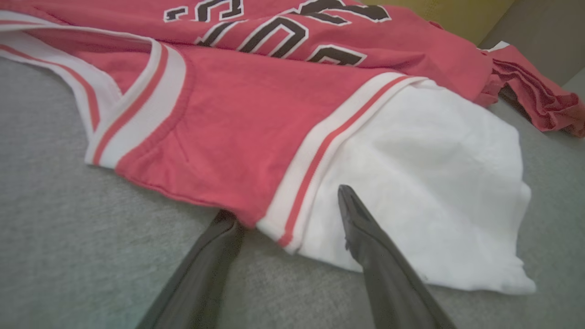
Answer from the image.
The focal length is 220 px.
(1) Could you estimate how far pixel <348, 187> is from the camera? Measure in inches.
Solution: 4.0 inches
(2) which of pixel <283, 98> and pixel <102, 282> does the camera see from farther away
Solution: pixel <283, 98>
(3) Depth check: is pixel <522, 13> in front of pixel <198, 193> from the camera's point of view?
Solution: no
(4) Estimate the distance from the camera to pixel <487, 224>. Measure in inches.
Solution: 4.2 inches
(5) What is the depth value of pixel <299, 143>? Measure in inches.
Solution: 4.5 inches
(6) For the log: distance between pixel <487, 224> and pixel <299, 143>? Measure in inches.
Solution: 4.0 inches
